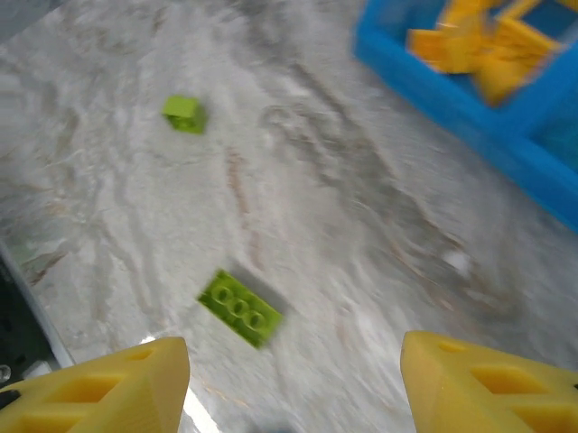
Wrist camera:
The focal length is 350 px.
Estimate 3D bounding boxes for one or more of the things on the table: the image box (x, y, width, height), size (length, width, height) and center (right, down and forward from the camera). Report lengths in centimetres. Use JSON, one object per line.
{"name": "green lego brick", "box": [198, 270, 85, 78], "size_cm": [6.2, 3.1, 2.3], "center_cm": [-3.7, 7.4, 28.0]}
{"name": "small green block", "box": [163, 95, 45, 39], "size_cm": [3.2, 2.3, 3.1], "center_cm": [-9.8, -9.6, 33.9]}

